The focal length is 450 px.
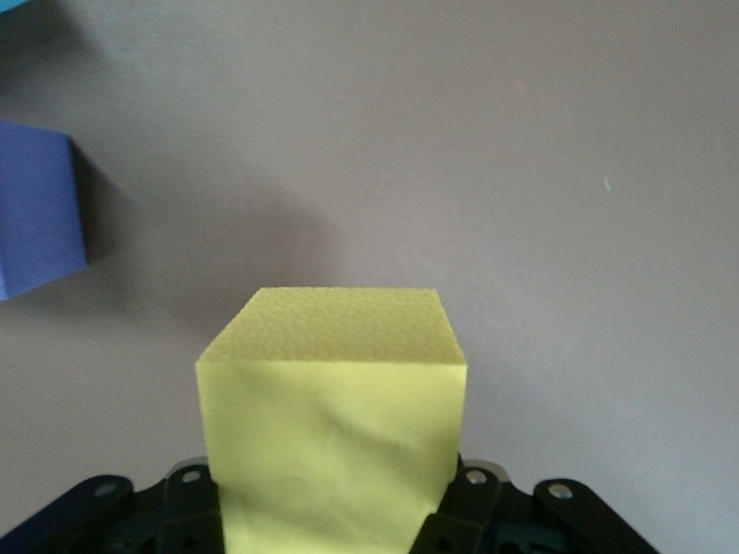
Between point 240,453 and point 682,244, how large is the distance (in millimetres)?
267

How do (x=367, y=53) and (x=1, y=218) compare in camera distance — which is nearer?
(x=1, y=218)

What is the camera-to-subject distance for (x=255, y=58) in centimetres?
20.1

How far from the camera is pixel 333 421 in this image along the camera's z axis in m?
0.104

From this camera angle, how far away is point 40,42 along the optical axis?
18.7 cm

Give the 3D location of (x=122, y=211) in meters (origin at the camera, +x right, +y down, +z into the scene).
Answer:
(-0.116, -0.032, 0.206)

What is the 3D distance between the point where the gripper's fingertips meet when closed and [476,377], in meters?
0.112

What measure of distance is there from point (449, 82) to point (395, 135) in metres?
0.037

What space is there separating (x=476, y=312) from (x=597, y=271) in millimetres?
74

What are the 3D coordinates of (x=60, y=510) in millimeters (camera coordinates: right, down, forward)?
(-70, 51, 99)

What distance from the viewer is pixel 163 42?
194 millimetres

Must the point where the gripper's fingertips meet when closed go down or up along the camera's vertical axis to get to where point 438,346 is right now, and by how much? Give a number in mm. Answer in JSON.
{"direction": "up", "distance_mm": 46}

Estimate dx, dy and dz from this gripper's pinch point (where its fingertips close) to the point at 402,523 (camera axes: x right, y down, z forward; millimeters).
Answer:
(18, -1, -52)

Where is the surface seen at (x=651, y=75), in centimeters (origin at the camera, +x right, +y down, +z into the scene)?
(14.6, -10.8, 23.2)

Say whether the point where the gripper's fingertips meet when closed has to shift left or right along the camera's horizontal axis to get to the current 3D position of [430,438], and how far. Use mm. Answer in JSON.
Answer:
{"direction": "right", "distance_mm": 24}

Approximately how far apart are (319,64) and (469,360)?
171mm

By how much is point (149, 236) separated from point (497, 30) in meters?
0.193

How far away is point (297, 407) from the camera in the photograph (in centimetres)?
10.2

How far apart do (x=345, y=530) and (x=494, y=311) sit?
0.526ft

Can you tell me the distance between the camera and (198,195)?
0.210m

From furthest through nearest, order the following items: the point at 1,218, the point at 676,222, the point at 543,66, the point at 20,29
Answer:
the point at 676,222
the point at 543,66
the point at 20,29
the point at 1,218

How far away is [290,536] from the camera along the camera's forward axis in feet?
0.363

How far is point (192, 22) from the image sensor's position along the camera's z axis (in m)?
0.194

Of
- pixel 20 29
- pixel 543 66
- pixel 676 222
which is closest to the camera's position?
pixel 20 29

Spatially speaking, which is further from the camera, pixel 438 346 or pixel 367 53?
pixel 367 53

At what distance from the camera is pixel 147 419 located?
0.228 meters

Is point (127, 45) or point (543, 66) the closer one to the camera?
point (127, 45)
